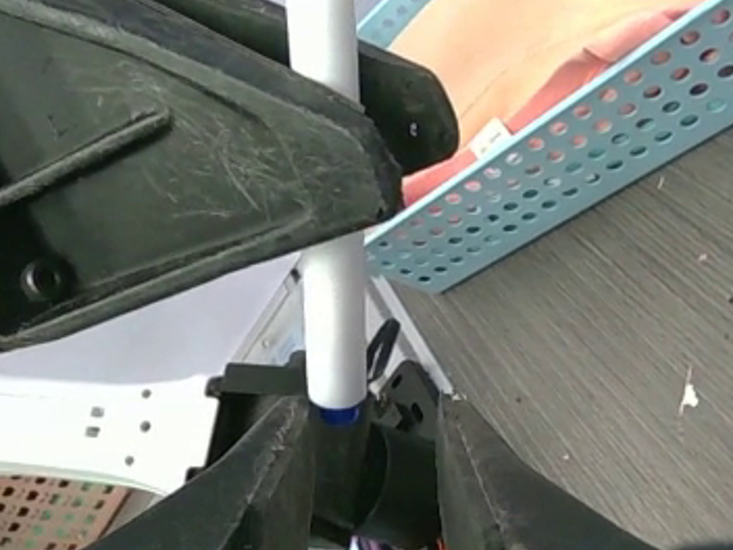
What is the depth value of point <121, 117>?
Around 12.1 centimeters.
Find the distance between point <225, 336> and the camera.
Around 74.3 centimeters.
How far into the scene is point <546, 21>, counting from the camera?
Close to 43.5 centimeters.
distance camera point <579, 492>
It's about 39.7 centimeters away.
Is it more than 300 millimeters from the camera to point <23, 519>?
Yes
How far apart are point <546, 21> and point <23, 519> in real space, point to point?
They're about 63.5 centimeters apart.
